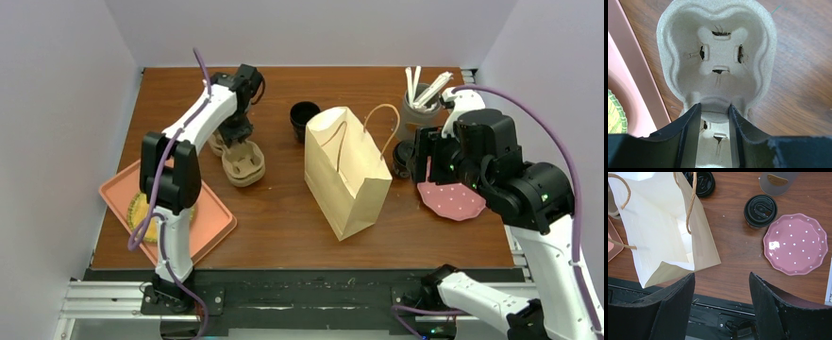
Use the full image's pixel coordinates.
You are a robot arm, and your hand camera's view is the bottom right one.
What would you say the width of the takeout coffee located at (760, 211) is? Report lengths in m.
0.087 metres

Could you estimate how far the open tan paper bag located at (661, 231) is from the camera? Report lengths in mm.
345 millimetres

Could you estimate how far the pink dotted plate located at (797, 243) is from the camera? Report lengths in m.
0.447 metres

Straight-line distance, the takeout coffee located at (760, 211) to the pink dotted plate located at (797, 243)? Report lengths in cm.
18.2 centimetres

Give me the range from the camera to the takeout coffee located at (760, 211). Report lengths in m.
0.367 metres

